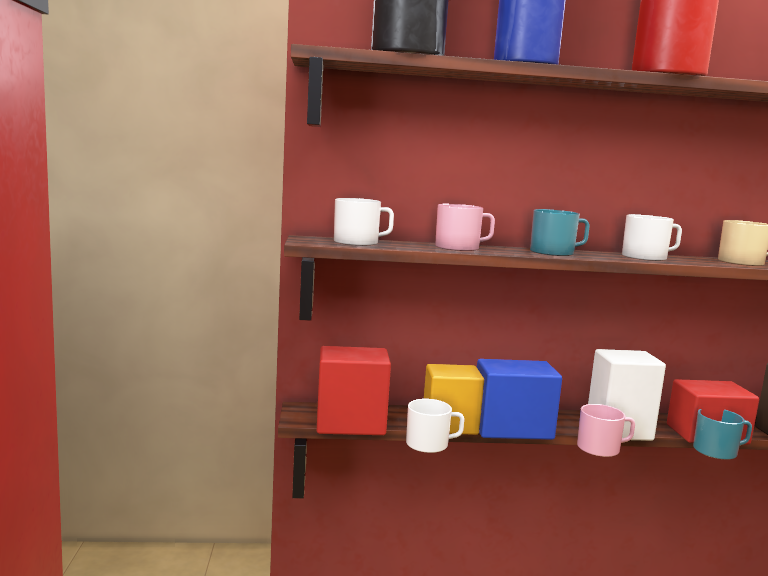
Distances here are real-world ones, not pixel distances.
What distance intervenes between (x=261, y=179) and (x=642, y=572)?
6.313 ft

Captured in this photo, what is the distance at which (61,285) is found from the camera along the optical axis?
2.63m

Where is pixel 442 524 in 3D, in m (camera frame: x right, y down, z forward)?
(0.178, 0.721, 2.036)

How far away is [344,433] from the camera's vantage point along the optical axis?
1.71m

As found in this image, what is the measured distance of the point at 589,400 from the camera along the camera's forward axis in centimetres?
187.8

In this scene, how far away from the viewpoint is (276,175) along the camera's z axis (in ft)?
8.57

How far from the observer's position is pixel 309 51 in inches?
61.14

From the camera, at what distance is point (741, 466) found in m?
2.08

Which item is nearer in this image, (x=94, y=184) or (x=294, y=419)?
(x=294, y=419)

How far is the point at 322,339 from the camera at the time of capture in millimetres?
1885

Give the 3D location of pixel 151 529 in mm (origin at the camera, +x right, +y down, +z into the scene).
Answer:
(-1002, 1041, 2877)

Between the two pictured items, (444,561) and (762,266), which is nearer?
(762,266)

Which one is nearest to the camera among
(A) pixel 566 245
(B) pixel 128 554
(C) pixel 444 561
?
(A) pixel 566 245

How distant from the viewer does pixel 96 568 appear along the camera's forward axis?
269.3 centimetres

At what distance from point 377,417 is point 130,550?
1719 millimetres

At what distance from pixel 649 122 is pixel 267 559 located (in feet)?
7.36

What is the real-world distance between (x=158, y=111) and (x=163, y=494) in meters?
1.58

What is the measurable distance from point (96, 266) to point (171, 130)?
0.61 metres

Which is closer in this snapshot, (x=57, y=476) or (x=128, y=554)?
(x=57, y=476)

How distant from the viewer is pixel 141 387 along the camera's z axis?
2.74 metres

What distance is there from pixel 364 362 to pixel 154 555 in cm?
172.1

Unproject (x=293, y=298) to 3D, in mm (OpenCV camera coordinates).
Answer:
(-251, 29, 1854)

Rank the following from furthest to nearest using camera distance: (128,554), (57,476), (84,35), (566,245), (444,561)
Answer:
(128,554) → (84,35) → (444,561) → (566,245) → (57,476)
